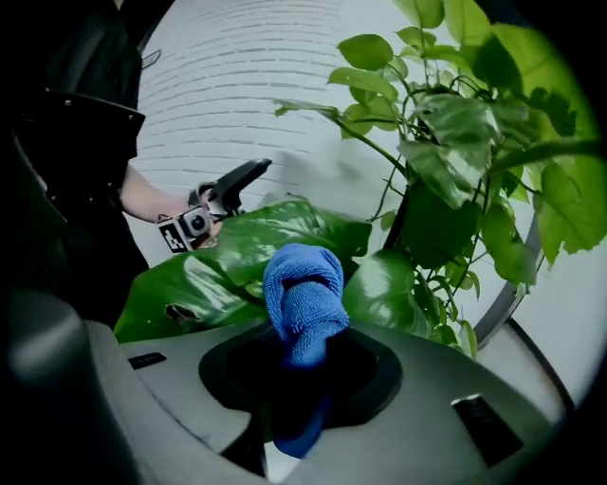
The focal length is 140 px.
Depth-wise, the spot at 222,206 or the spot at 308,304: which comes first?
The spot at 308,304.

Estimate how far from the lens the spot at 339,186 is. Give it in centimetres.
53.9 centimeters.

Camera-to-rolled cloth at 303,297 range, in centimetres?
7.5 centimeters.

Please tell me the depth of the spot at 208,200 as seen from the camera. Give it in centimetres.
19.3 centimeters.

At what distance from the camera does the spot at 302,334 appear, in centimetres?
6.9 centimeters.

